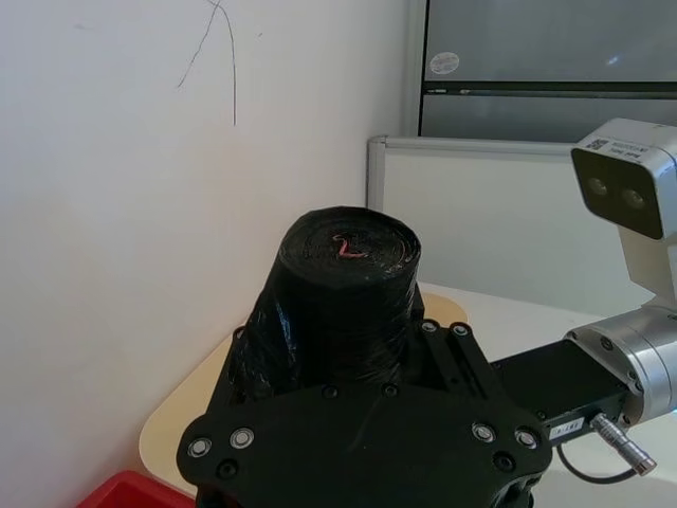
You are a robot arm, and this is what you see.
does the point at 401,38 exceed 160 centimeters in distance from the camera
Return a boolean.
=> False
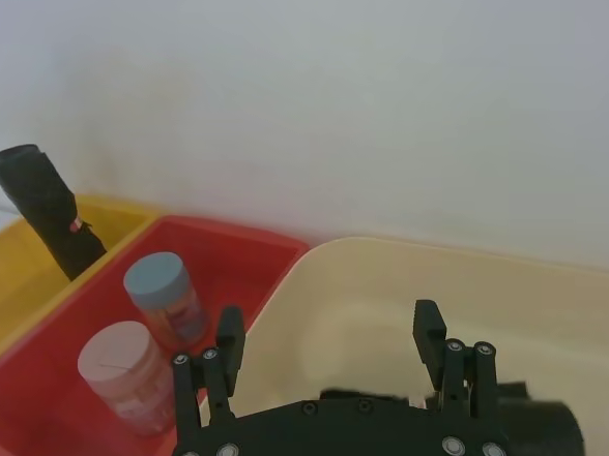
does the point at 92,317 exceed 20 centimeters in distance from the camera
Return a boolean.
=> True
